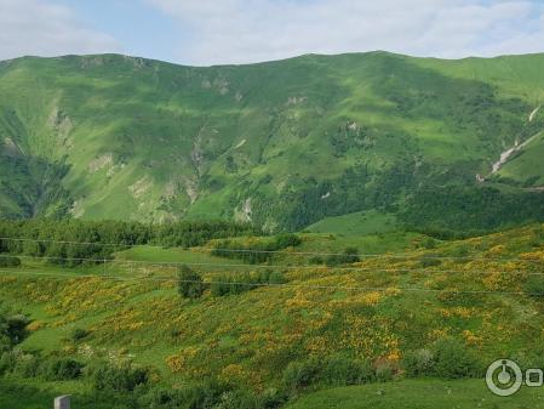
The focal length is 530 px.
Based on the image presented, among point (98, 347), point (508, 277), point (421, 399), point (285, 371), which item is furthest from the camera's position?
point (98, 347)

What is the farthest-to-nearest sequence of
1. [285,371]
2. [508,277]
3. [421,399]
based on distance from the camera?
1. [508,277]
2. [285,371]
3. [421,399]

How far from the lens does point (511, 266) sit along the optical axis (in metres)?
62.0

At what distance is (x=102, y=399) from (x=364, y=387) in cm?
2493

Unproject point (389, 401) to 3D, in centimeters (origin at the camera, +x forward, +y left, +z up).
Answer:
(3958, -887, -1480)

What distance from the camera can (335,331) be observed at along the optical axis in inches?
2206

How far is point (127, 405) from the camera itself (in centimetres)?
4989

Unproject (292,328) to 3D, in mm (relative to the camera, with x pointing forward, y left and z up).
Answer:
(59307, -2331, -13821)

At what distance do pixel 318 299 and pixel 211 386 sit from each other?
68.0 feet

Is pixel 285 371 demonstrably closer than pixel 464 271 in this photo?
Yes

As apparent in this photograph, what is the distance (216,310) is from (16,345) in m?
28.4

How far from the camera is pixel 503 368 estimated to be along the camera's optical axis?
41.8 metres

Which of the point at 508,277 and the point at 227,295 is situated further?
the point at 227,295

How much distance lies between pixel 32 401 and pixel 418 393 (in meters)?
31.9

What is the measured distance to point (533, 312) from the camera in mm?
50979

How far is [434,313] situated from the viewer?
5481cm

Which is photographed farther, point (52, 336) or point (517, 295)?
point (52, 336)

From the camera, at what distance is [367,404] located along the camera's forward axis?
130 ft

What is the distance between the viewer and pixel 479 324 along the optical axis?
5148 cm

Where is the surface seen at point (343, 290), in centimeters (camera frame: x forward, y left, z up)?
(6795, -923, -1109)

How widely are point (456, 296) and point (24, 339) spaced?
60.5 m

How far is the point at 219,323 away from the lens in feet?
220

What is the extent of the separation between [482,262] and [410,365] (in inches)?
1042
